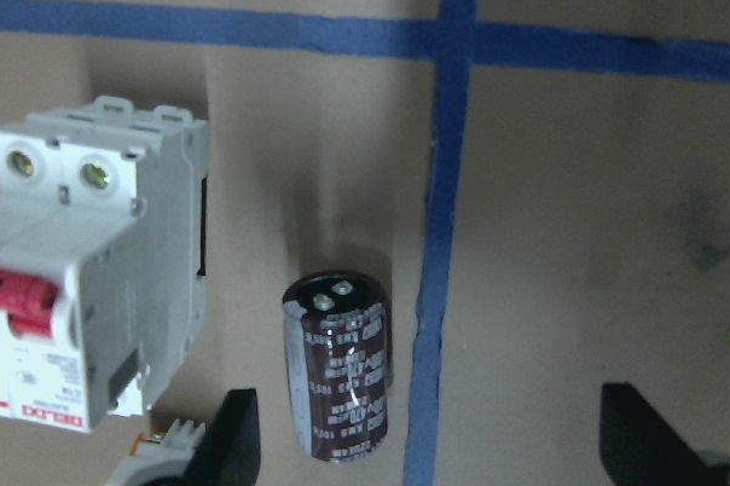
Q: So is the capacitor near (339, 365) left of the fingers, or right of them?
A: left
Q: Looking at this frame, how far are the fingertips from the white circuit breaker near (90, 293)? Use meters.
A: 0.093 m
